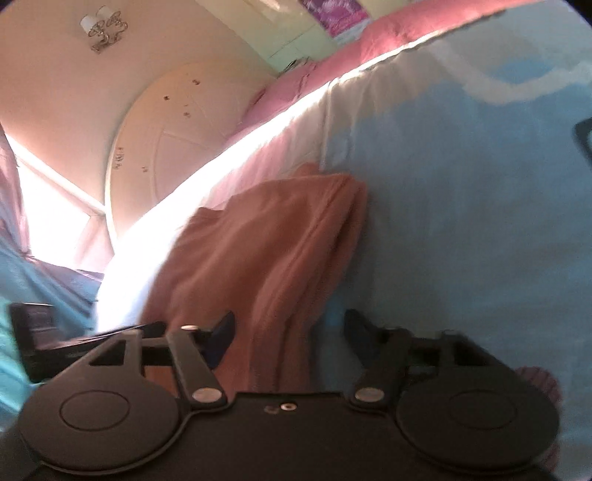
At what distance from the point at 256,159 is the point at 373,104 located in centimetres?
18.8

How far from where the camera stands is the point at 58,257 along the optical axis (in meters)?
0.859

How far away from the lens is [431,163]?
0.518 ft

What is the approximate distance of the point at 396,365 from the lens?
69mm

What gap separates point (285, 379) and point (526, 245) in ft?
0.438

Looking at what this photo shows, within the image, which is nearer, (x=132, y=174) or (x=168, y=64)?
(x=132, y=174)

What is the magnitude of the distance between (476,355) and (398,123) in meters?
0.195

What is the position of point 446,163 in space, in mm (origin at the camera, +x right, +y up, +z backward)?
(98, 58, -149)

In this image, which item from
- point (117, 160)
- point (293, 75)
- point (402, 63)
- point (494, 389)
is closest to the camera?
point (494, 389)

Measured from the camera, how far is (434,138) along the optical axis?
0.164 metres

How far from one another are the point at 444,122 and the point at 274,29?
2.330 meters

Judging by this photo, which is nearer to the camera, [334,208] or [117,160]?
[334,208]

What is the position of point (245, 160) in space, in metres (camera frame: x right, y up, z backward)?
(-0.072, 0.145, -0.402)

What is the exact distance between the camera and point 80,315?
2.502 ft

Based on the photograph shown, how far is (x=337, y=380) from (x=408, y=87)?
0.255 m

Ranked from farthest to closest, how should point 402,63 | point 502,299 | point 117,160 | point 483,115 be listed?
point 117,160
point 402,63
point 483,115
point 502,299

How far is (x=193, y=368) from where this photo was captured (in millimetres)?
69

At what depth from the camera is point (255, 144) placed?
0.406m

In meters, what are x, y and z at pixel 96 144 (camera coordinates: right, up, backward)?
(-0.941, 0.532, -1.002)

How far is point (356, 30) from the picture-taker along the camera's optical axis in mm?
1576

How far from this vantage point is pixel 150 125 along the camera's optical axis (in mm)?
1139

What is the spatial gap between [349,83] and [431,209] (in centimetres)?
24.1

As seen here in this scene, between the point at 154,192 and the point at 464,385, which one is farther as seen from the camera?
the point at 154,192
